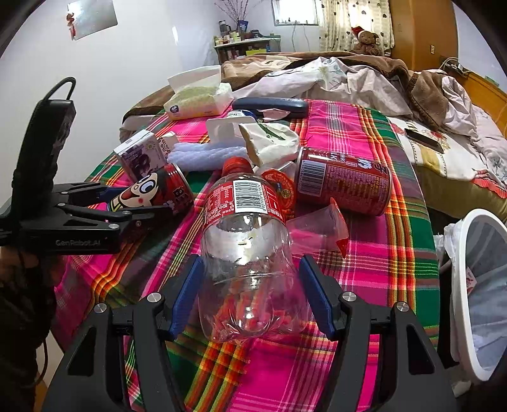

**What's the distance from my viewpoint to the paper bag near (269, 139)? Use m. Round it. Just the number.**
0.19

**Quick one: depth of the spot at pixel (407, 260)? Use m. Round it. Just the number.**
0.13

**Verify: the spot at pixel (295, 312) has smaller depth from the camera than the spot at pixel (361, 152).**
Yes

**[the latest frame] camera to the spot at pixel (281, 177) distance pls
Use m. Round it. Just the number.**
0.16

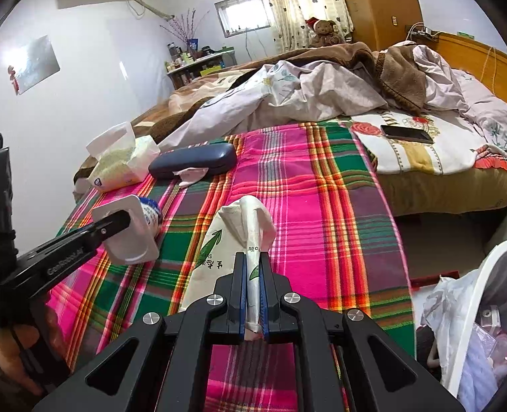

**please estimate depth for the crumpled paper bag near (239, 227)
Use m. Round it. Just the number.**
0.13

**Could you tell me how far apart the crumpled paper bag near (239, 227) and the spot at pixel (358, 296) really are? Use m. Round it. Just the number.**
0.10

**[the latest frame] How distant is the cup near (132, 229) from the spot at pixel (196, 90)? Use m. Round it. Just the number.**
1.11

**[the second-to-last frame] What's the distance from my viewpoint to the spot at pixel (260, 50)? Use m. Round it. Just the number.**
1.72

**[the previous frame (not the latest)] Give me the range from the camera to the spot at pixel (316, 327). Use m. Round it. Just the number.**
0.11

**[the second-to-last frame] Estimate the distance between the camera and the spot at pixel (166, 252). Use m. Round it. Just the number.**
0.17

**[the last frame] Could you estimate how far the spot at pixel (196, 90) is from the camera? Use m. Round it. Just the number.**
1.01

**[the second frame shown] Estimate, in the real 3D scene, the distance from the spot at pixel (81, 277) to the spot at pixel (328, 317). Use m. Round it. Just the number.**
0.30

